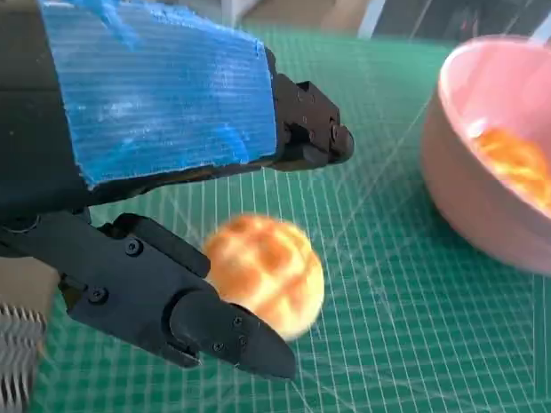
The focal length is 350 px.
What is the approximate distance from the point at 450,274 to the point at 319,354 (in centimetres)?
11.7

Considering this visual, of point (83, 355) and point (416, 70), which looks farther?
point (416, 70)

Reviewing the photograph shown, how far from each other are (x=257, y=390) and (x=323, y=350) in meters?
0.046

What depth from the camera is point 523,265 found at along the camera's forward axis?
0.706 ft

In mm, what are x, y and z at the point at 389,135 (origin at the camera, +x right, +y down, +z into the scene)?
(104, -65, 318)

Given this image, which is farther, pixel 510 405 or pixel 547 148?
pixel 547 148

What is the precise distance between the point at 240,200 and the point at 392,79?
224 mm

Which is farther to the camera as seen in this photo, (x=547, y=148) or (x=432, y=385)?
(x=547, y=148)

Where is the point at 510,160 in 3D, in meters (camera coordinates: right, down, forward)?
(0.176, -0.035, 0.258)

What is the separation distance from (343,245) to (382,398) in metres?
0.098

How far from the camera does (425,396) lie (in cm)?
20.3

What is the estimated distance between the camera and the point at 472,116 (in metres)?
0.306

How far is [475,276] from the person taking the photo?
9.93 inches

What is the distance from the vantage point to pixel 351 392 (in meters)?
0.198

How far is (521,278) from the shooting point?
0.258 metres

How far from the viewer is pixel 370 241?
0.255 m

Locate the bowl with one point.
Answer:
(492,165)

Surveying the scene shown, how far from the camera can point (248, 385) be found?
19.1cm

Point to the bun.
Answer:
(265, 273)
